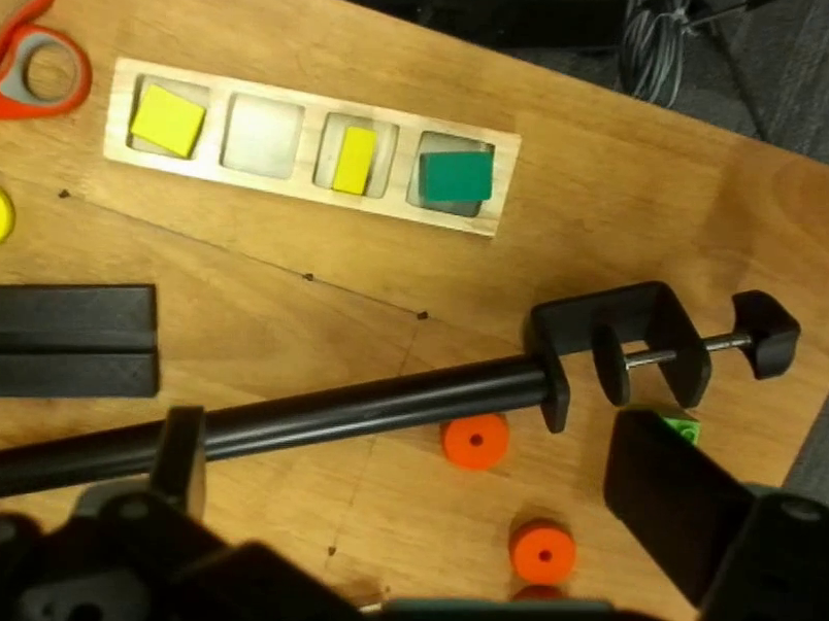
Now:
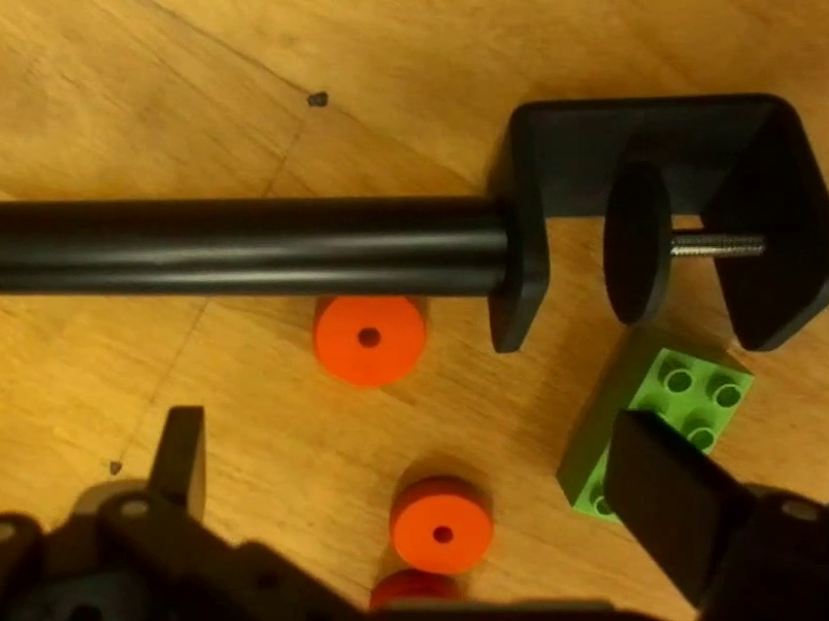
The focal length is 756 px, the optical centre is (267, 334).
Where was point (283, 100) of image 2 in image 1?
[403, 319]
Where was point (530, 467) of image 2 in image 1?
[588, 503]
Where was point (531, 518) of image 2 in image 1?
[598, 537]
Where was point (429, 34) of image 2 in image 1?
[475, 274]
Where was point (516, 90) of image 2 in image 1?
[528, 293]
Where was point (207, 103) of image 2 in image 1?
[363, 328]
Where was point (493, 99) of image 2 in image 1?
[518, 300]
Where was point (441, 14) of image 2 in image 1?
[480, 264]
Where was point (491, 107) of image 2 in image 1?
[517, 305]
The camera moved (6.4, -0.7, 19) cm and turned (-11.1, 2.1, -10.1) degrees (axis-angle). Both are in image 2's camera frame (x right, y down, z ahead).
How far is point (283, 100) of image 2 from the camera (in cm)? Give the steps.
Match in image 1: (403, 319)
Lens distortion: small
Without the rotation = (403, 319) rotated by (11.1, -2.1, 10.1) degrees = (391, 194)
Disparity in x = 391 − 283 = 108 px
Pixels from centre = 391 − 267 = 124 px
Depth = (focal length × move right − pixels from centre × move ahead) / disparity = (756 × 6.4 − 124 × 19) / 108 = (4838.4 − 2356) / 108 = 2482.4 / 108 = 23.0 cm
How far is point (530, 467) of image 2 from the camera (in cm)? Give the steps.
Match in image 1: (588, 503)
Lens distortion: small
Without the rotation = (588, 503) rotated by (11.1, -2.1, 10.1) degrees = (526, 402)
Disparity in y = 402 − 467 = -65 px
Pixels from centre = 402 − 334 = 68 px
Depth = (focal length × move down − pixels from centre × move ahead) / disparity = (756 × (-0.7) − 68 × 19) / (-65) = (-529.2 − 1292) / (-65) = -1821.2 / (-65) = 28.0 cm
